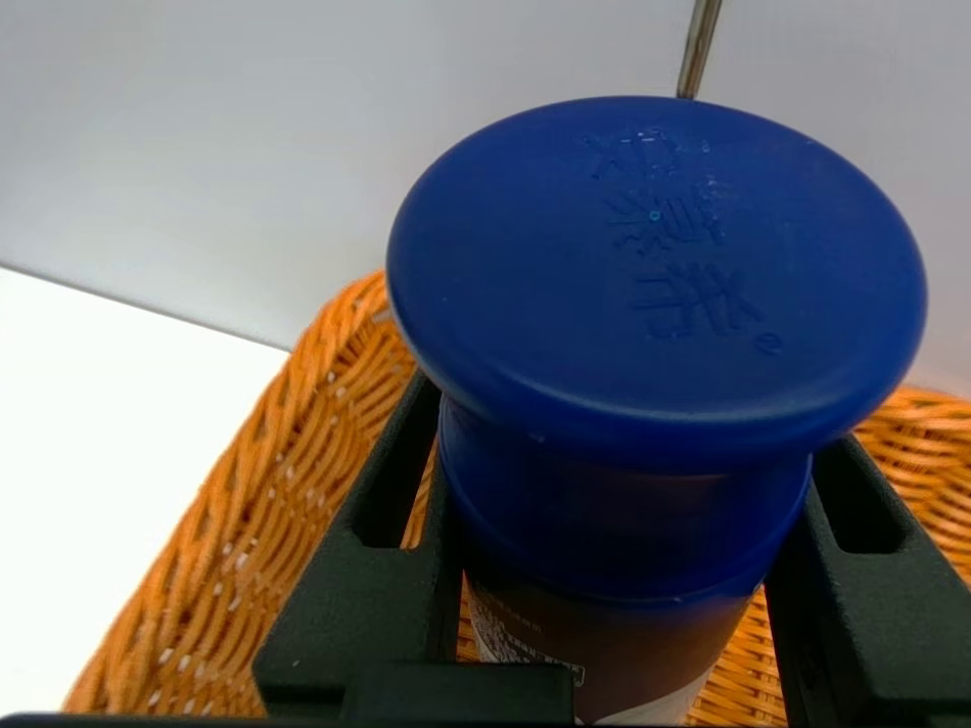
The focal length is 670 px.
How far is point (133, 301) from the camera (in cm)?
30.5
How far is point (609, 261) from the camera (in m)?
0.062
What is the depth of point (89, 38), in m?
0.192
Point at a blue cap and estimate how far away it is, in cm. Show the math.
Location: (657, 269)
Edge pixels: (389, 242), (922, 325)
Size in pixels = √((922 − 389)² + (325 − 242)²) = 539 px
Physical size ≈ 5.0 cm
Depth = focal length × physical size ÷ size in pixels = 670 × 5.0 ÷ 539 = 6.2 cm
